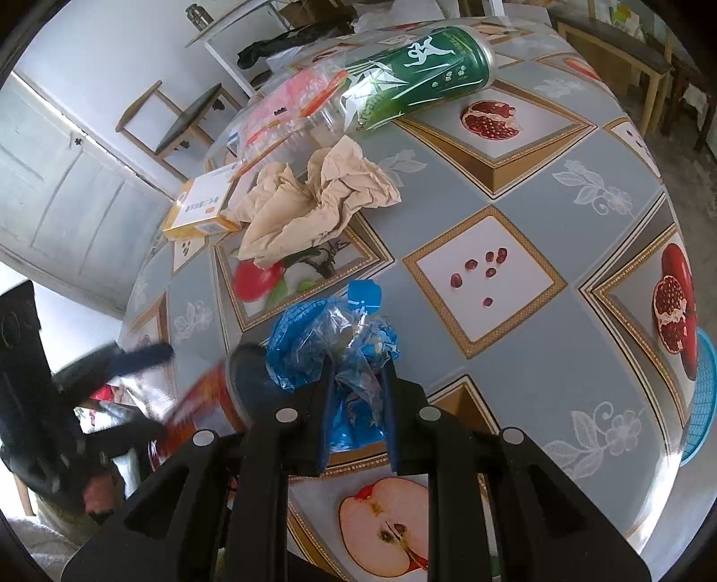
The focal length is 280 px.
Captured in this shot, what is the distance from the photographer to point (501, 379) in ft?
0.37

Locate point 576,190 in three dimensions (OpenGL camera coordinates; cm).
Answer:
(14.1, 6.7, -12.3)

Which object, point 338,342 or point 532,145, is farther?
point 532,145

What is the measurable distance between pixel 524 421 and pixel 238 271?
222 millimetres

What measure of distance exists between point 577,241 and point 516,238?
0.04m

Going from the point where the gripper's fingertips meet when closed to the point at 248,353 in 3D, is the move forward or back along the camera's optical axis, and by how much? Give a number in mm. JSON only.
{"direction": "forward", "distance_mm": 45}

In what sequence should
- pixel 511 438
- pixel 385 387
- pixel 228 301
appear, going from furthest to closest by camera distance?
pixel 228 301
pixel 385 387
pixel 511 438

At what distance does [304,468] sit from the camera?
0.210 feet

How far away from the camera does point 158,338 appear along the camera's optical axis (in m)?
0.23

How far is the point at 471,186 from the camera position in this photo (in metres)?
0.16

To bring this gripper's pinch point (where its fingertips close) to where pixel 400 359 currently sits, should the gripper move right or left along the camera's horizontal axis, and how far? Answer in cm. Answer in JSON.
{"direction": "right", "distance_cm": 2.2}

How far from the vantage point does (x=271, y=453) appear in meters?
0.06

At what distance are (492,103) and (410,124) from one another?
0.08m

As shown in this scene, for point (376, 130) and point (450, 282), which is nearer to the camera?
point (450, 282)

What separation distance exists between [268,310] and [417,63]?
0.723 feet

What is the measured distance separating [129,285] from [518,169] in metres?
1.98

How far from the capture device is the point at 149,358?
151 millimetres

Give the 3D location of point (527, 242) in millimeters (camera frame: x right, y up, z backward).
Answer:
(96, 30, -130)

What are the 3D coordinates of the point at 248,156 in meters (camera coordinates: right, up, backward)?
(-0.079, 0.104, -0.175)

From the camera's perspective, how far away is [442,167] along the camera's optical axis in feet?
0.56

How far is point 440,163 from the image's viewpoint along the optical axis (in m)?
0.17

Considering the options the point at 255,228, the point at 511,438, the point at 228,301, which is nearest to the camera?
the point at 511,438

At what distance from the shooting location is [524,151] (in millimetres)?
150

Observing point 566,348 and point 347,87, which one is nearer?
point 566,348

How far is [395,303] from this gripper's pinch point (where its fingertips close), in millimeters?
44

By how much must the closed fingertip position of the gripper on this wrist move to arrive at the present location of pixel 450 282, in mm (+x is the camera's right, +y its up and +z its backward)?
(50, 44, -13)

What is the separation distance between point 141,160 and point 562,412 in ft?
6.12
